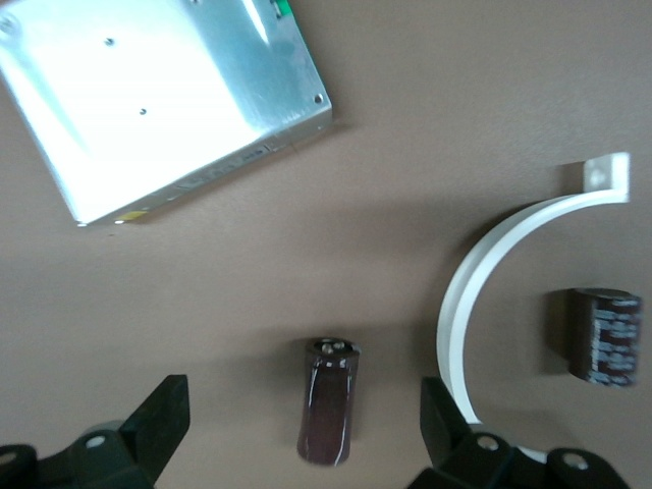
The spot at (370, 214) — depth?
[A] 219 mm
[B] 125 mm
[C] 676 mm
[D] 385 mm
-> A
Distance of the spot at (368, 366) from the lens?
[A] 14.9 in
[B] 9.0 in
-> B
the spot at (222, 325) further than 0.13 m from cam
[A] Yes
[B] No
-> A
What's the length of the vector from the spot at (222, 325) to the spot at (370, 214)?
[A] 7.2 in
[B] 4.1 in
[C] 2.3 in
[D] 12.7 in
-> B
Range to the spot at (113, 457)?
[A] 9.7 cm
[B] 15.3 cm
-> A
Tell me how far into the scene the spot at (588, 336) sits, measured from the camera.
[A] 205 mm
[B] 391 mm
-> A
